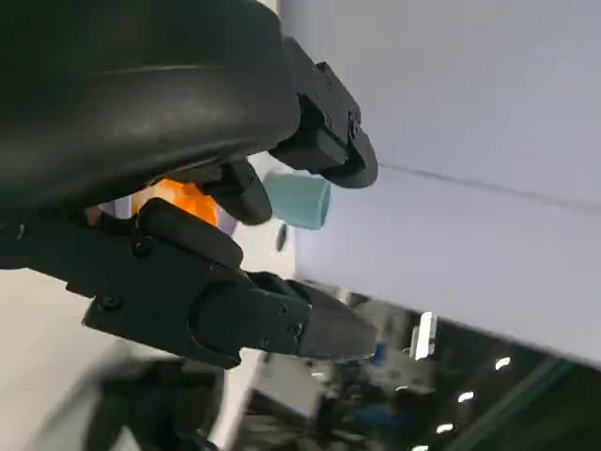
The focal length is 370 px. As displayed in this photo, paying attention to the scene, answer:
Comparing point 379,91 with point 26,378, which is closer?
point 26,378

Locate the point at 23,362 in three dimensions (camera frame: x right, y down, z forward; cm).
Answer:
(-14.1, 6.8, 18.3)

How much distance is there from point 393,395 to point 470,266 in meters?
3.17

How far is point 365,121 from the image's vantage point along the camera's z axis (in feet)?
1.76

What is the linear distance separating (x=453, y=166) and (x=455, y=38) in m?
0.17

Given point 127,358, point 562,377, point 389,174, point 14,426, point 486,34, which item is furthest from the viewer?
point 562,377

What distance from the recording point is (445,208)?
0.58 meters

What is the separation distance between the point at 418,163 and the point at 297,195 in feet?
0.62

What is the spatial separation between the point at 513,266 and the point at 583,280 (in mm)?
99

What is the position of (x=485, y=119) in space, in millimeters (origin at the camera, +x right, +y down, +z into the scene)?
(231, -138, 471)

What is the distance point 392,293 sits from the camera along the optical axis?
2.449ft

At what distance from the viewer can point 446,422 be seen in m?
3.29

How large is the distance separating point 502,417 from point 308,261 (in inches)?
123.22

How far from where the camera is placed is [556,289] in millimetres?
596

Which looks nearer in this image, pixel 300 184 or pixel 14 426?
pixel 14 426

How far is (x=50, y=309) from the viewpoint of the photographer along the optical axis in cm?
19.3

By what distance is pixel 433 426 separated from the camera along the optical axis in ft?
10.93

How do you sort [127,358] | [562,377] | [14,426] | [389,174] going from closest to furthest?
[14,426] < [127,358] < [389,174] < [562,377]

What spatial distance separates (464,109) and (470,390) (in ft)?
11.18

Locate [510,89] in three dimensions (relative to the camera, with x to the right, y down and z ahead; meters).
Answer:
(0.245, -0.165, 0.439)

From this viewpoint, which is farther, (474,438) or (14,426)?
(474,438)

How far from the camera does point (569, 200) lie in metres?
0.50

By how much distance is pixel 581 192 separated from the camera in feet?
1.58
